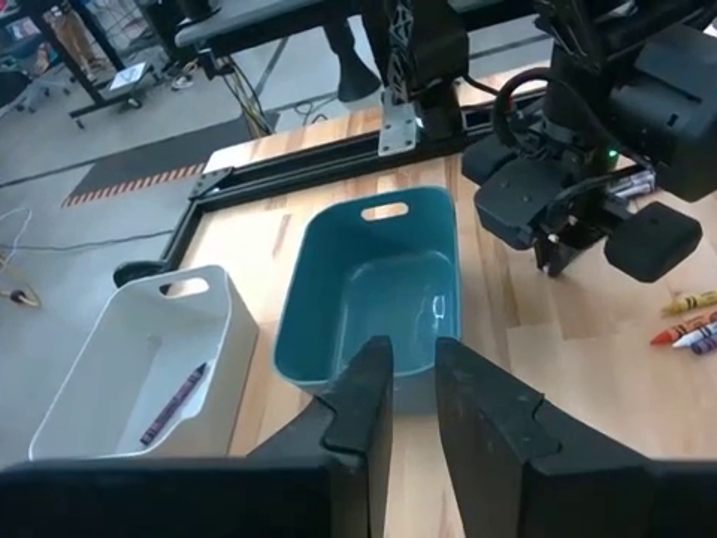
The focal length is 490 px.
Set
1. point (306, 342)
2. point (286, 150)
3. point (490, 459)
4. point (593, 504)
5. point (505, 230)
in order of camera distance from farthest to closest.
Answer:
1. point (286, 150)
2. point (306, 342)
3. point (505, 230)
4. point (490, 459)
5. point (593, 504)

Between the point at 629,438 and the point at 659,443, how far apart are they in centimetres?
1.8

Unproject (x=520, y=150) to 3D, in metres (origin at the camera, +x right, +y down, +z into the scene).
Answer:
(0.119, -0.087, 0.352)

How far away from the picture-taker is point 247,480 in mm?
35

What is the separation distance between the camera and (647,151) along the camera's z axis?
0.264 metres

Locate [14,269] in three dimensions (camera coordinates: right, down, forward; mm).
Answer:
(-1912, 4, 2712)

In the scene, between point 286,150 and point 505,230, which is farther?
point 286,150

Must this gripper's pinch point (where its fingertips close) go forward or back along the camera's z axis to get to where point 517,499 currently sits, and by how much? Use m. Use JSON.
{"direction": "back", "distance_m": 0.048}

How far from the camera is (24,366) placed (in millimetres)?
2071

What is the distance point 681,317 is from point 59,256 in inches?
116.06

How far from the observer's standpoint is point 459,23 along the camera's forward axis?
0.536 meters

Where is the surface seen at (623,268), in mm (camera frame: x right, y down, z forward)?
(176, -1, 314)

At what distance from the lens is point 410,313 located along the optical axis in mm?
456

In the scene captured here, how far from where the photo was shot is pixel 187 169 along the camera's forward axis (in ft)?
9.291

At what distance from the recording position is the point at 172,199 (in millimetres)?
2648

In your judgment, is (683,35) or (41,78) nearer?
(683,35)

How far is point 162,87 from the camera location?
158.85 inches

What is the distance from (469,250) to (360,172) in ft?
0.720

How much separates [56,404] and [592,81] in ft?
1.567

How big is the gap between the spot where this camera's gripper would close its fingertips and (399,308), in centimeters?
35.6

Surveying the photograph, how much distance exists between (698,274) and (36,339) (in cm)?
250.2

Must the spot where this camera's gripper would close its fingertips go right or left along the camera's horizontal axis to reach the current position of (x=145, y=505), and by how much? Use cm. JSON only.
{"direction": "left", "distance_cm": 2.9}

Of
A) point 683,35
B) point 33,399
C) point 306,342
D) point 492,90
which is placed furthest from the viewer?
point 33,399

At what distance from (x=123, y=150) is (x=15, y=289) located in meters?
1.261

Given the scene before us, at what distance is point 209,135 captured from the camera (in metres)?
3.057

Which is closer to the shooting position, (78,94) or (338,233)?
(338,233)

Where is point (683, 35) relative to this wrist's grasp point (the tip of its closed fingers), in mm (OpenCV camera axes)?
(156, -141, 136)
